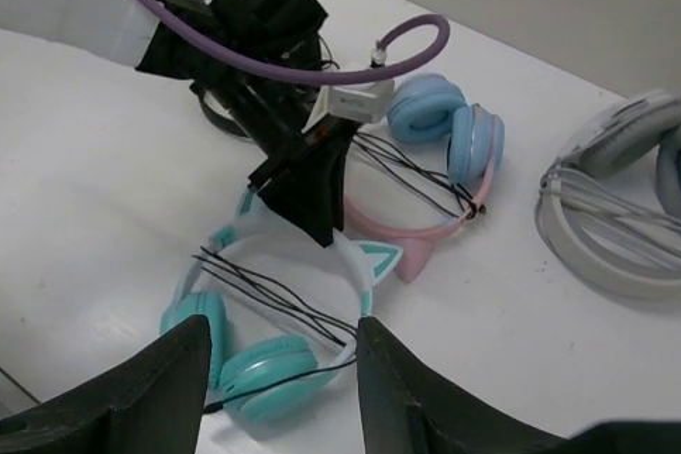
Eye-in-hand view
Should you shift left or right to be lined up with the teal cat ear at [382, 257]?

right

How far must the jaws travel forward to reach the level of the teal cat ear at [382, 257] in millimetres? Number only.

266

